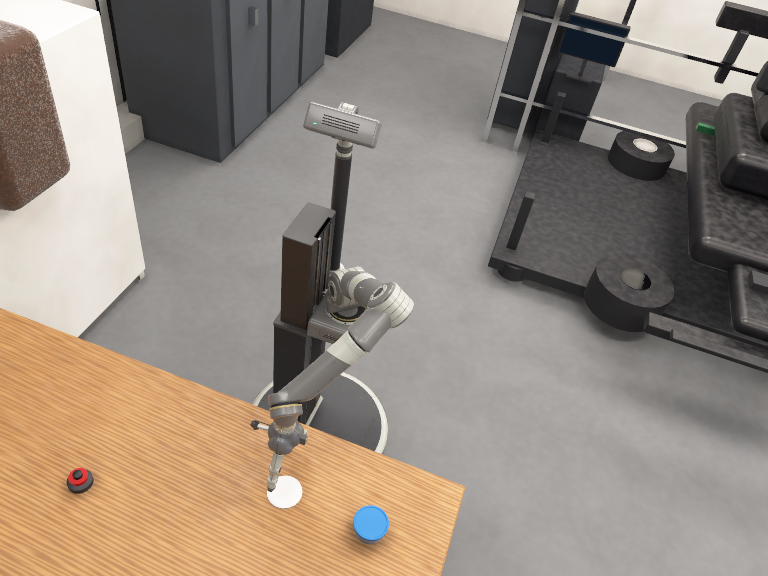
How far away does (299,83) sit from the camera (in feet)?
17.00

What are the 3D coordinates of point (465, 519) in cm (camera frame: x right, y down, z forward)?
(35.2, 100.0, 271.9)

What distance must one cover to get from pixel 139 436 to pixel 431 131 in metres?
3.68

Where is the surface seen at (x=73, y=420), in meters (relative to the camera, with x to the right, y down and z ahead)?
(-0.983, 0.419, 1.993)

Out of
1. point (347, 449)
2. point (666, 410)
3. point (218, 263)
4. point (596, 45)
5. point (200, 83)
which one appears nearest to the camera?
point (347, 449)

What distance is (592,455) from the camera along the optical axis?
3.04 m

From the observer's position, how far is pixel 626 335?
12.012 feet

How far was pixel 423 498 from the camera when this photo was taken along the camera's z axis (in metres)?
1.96

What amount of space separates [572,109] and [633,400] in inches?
95.69

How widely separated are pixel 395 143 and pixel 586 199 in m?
1.48

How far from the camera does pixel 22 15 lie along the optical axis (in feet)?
7.82

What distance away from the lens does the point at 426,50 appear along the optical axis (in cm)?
612.7

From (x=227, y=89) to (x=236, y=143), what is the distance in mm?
417

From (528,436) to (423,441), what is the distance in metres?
0.53

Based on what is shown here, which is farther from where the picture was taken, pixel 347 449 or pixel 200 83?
pixel 200 83

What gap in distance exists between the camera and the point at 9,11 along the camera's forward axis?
2392 millimetres

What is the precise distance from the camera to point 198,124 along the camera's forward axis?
4.19 m

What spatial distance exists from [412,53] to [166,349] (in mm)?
4084

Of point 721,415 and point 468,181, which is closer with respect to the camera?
point 721,415

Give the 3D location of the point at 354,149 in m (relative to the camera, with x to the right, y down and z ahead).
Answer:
(-0.220, -1.033, 4.697)

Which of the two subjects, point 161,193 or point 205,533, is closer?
point 205,533

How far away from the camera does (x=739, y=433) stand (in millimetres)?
3254

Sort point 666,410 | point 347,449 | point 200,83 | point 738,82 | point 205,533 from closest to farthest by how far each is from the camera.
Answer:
point 205,533
point 347,449
point 666,410
point 200,83
point 738,82
